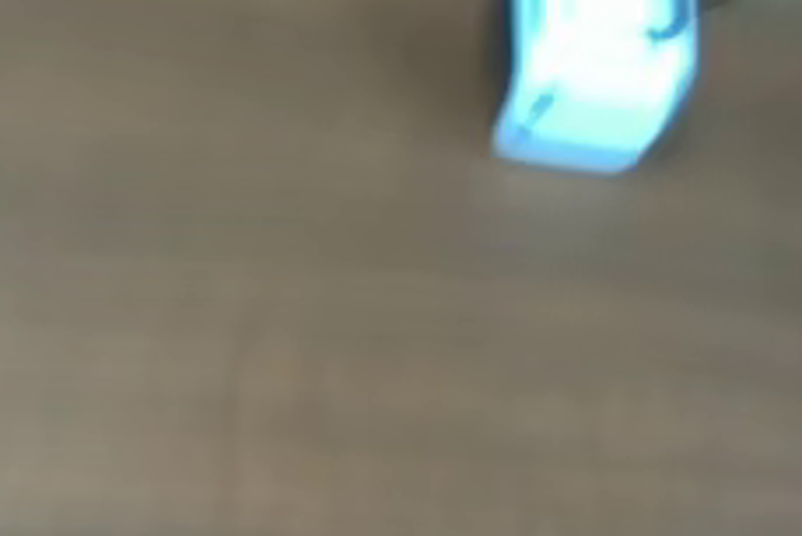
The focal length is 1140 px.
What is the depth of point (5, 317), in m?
0.488
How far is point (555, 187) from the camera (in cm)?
61.1
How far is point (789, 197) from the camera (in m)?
0.649
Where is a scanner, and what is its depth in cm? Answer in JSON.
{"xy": [604, 22], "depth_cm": 59.0}
